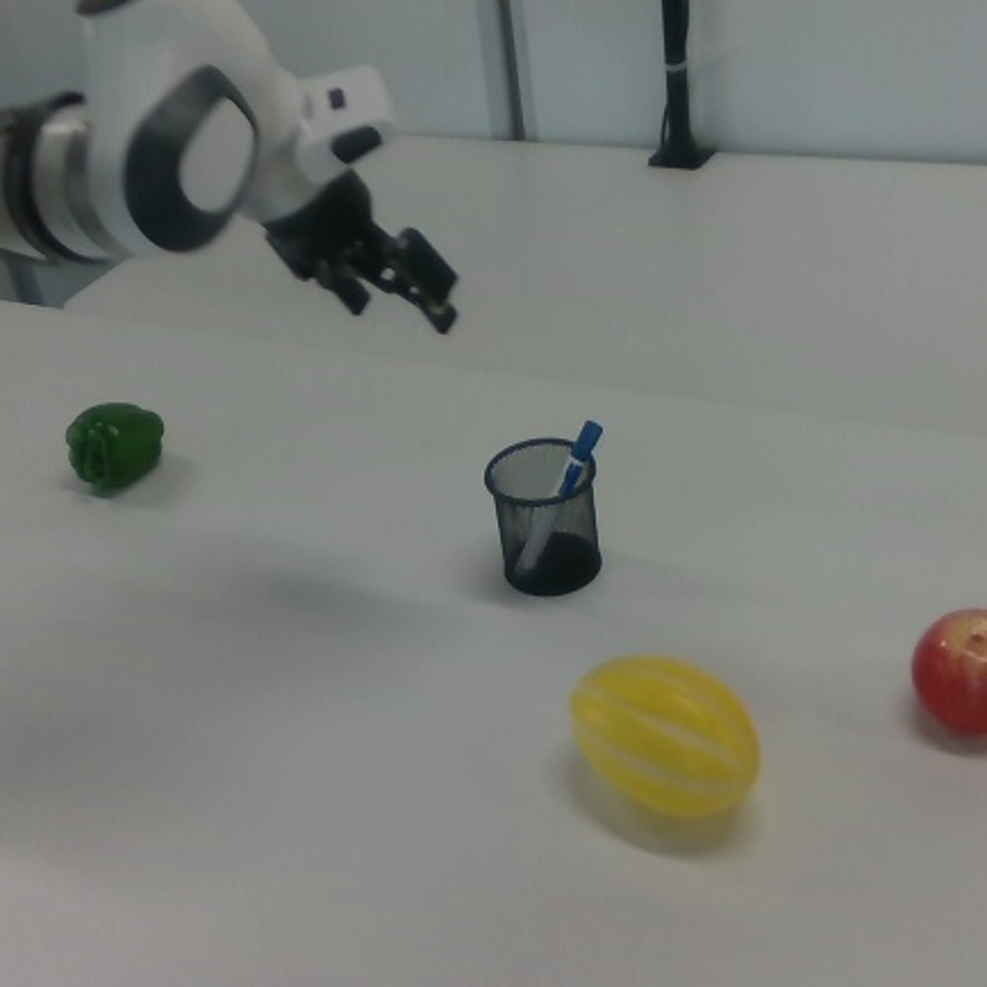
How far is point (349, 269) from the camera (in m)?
0.986
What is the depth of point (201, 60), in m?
0.813
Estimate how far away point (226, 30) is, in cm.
82.5
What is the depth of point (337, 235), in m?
0.946
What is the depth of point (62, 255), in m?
0.851
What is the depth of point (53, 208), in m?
0.809
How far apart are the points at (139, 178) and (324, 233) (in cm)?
18.4
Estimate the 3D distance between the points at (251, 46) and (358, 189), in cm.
14.0
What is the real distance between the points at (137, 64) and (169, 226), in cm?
9.3
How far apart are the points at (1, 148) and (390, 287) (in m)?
0.283
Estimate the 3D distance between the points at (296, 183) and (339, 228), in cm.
5.6
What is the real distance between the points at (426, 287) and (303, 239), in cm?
9.2
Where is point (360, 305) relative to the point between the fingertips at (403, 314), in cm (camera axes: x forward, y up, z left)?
2.3, 0.9, 3.5
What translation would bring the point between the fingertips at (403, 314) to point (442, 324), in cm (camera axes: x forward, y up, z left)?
-4.0, -1.0, -3.1
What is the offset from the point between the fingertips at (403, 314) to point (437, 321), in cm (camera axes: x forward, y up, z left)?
-4.4, -0.9, -2.8
